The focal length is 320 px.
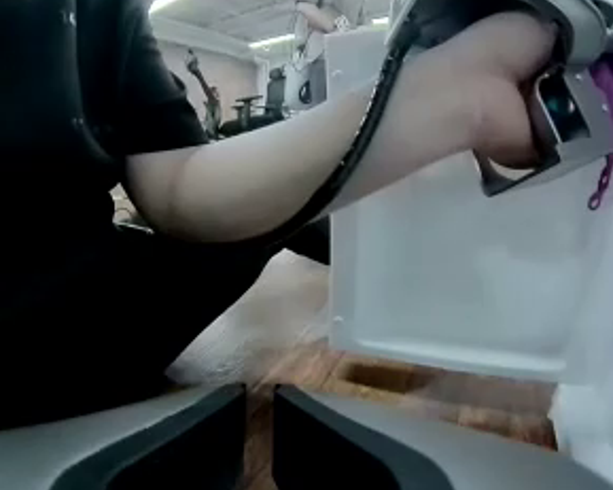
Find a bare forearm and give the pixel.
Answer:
[291,153]

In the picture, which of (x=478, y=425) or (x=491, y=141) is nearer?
(x=491, y=141)

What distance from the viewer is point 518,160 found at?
0.15 metres

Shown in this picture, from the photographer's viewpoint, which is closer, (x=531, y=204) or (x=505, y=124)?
(x=505, y=124)

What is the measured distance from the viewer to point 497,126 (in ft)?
0.47

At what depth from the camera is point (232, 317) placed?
0.53m

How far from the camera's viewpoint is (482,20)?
13.6 cm

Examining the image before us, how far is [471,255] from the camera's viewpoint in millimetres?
315

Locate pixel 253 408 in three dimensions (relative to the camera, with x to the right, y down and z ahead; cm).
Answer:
(-5.7, 18.6, 33.5)

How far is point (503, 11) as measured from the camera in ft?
0.43

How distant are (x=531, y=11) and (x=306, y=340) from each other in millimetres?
447

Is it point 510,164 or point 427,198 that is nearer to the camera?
point 510,164

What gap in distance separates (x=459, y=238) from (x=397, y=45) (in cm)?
21.3

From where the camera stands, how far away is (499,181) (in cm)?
17.0

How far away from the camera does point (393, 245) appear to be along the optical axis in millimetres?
333

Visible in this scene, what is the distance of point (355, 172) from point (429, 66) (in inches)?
2.70

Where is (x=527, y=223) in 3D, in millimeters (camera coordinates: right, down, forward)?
(222, -20, 291)

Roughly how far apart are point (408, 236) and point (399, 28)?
0.21 m
